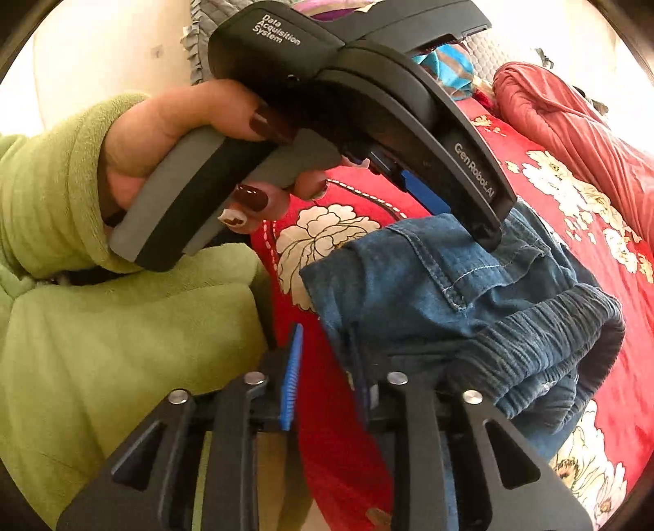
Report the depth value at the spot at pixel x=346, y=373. about 12.8 centimeters
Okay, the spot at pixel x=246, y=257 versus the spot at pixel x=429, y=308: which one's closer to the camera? the spot at pixel x=429, y=308
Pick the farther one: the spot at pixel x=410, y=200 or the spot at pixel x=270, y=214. the spot at pixel x=410, y=200
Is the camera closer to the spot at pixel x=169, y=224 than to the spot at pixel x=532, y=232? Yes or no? yes
